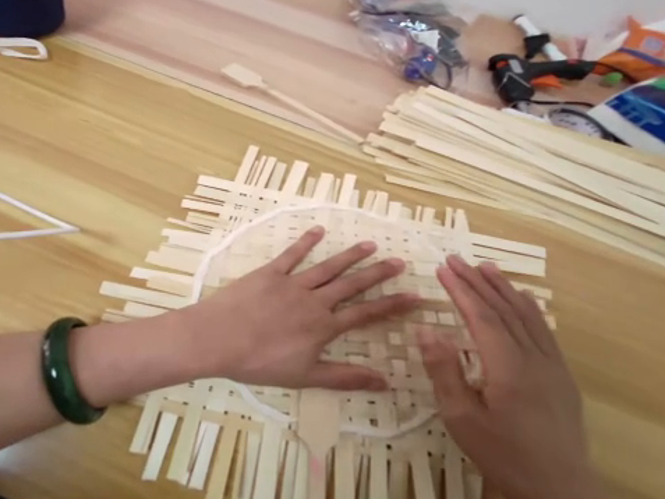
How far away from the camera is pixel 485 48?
578mm

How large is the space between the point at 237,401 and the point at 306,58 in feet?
1.43

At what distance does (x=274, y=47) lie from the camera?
1.474 feet

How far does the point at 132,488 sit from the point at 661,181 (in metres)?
0.54

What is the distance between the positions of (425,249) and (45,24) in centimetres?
45.3

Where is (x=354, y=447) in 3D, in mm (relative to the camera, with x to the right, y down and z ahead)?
(8, 154, 306)

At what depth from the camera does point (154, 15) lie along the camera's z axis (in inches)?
16.40

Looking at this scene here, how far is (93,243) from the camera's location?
0.30 meters

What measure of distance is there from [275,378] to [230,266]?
0.329ft

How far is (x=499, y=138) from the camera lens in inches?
17.80

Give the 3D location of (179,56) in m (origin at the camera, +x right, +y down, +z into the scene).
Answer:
(-0.154, -0.265, 0.401)

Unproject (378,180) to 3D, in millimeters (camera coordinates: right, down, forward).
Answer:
(40, -85, 412)

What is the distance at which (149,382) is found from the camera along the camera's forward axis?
0.23 m

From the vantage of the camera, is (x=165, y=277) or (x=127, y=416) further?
(x=165, y=277)

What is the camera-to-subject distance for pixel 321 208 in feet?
1.23

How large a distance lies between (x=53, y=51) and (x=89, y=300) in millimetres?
335

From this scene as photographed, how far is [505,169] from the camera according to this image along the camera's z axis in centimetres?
44.8

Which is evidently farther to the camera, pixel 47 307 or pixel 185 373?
pixel 47 307

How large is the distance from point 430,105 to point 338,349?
12.15 inches

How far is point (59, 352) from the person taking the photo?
207mm
